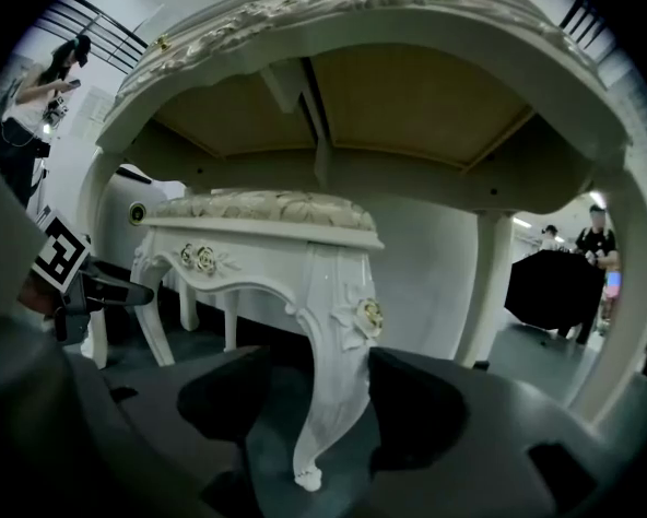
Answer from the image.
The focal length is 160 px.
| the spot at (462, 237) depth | 388 mm |
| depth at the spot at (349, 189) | 354 mm |
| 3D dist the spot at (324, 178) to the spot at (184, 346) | 678 mm |
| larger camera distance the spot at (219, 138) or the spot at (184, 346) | The spot at (184, 346) |
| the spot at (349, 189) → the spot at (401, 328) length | 397 mm |
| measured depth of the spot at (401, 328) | 427 mm |
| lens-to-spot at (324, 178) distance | 333 mm |
